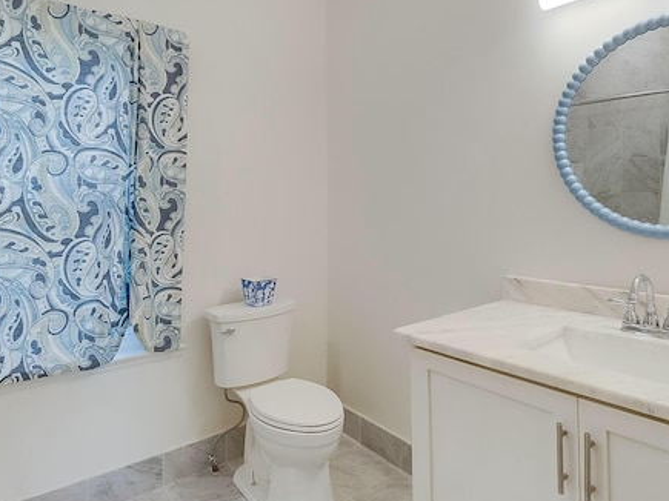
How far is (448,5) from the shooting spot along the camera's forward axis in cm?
186

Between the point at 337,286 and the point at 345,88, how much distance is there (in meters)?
1.04

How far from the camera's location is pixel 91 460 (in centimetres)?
192

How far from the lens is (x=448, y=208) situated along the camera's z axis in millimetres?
1931

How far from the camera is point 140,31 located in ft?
6.03

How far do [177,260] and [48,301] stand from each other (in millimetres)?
468

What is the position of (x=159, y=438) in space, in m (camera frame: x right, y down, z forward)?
(-0.75, 0.80, 2.08)

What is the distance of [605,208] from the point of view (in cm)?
145

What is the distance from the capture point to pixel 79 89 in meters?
1.73

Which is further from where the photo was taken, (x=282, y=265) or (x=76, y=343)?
(x=282, y=265)

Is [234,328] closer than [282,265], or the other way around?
[234,328]

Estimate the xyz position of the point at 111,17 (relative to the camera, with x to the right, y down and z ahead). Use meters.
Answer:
(-0.85, -0.89, 1.78)

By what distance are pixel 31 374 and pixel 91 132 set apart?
2.91 ft

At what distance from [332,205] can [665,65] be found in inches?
62.5

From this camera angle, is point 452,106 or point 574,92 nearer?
point 574,92

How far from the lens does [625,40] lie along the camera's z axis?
1371 mm

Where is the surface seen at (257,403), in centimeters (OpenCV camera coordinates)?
(-29, 58, 183)

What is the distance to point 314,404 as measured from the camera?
1825 millimetres

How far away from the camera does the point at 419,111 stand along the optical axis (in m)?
2.01

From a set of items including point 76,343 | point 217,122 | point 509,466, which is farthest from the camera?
point 217,122

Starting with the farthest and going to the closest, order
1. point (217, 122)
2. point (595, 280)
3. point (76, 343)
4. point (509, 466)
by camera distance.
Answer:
1. point (217, 122)
2. point (76, 343)
3. point (595, 280)
4. point (509, 466)

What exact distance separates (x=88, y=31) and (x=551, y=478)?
80.2 inches

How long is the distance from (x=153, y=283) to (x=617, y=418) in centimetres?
163
